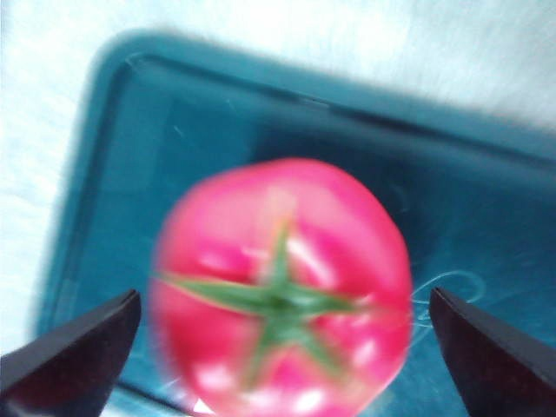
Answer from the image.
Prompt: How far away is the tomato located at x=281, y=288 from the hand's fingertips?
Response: Around 2.8 centimeters

